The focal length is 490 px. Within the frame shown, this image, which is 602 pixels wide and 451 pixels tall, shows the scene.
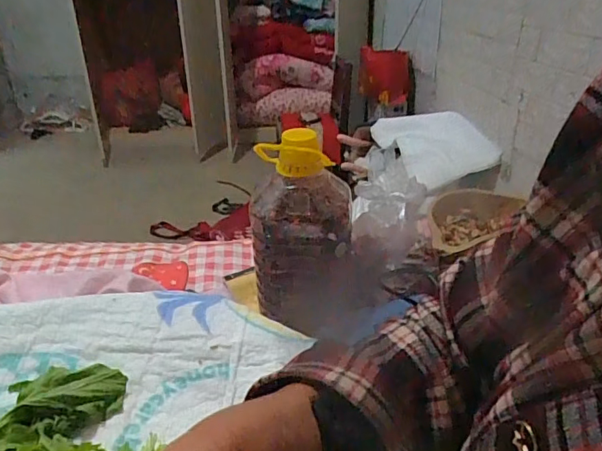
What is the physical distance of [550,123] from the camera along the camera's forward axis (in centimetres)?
151.0

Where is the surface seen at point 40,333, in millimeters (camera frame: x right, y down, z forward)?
(-196, 82, 373)

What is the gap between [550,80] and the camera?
4.472 ft

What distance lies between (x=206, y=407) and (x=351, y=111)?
178.5cm

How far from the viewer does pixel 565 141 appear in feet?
0.74

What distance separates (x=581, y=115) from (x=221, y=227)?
1811 mm

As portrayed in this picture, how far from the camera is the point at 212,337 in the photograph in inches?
15.28

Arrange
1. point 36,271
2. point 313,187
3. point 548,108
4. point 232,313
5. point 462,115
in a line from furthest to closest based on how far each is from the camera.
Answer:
point 462,115, point 548,108, point 36,271, point 313,187, point 232,313

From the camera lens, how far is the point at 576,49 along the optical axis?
1.31 metres

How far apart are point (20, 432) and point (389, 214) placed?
0.49 m

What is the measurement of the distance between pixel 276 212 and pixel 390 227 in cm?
14.5

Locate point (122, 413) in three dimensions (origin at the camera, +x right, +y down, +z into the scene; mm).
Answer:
(-121, 128, 335)

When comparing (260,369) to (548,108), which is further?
(548,108)

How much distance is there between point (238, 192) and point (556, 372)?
2452mm

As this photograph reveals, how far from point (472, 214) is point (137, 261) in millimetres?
552

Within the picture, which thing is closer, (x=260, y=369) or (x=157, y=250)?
(x=260, y=369)

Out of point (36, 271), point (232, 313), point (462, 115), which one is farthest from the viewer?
point (462, 115)

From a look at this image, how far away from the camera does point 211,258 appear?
79.5 cm

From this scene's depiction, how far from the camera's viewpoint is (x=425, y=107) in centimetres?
199.2

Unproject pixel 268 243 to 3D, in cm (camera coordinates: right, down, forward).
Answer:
(-3.9, 2.1, 60.3)

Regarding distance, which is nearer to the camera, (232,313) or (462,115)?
(232,313)

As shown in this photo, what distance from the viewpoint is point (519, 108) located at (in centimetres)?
144.1

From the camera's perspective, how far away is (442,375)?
29.0 cm
